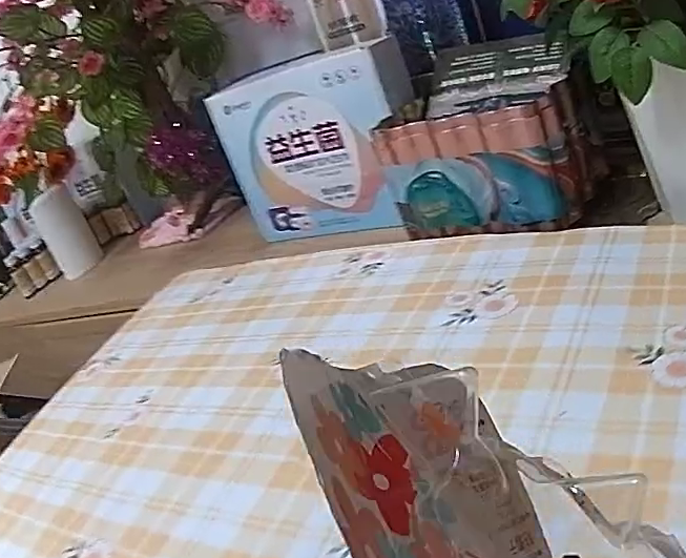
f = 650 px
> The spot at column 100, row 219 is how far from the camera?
It's about 141.0 cm away.
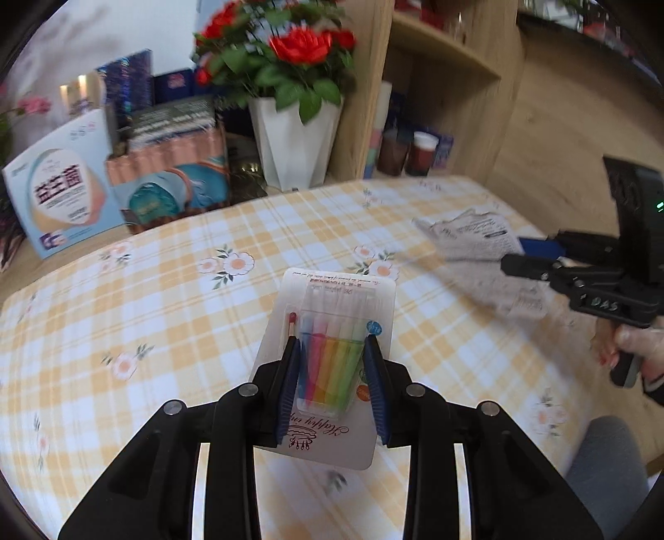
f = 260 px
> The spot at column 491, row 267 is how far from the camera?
It's about 18.5 cm away.
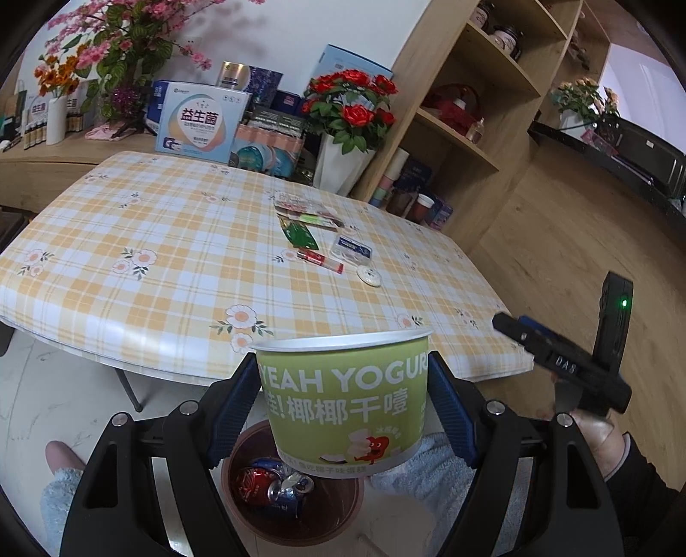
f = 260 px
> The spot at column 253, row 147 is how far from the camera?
It's about 64.1 cm away.
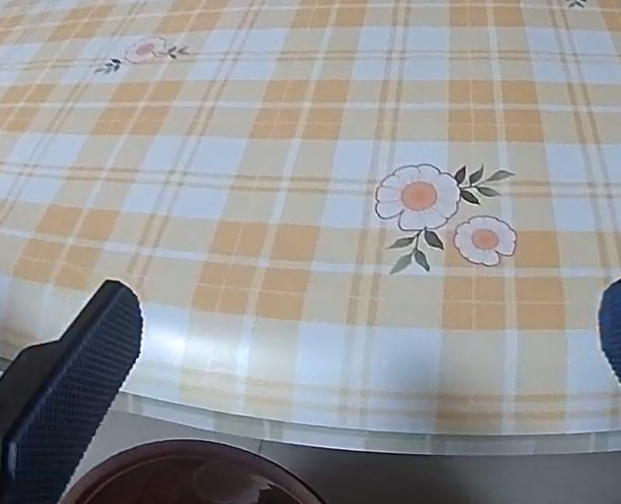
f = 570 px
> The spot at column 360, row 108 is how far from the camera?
It's about 30.4 cm away.
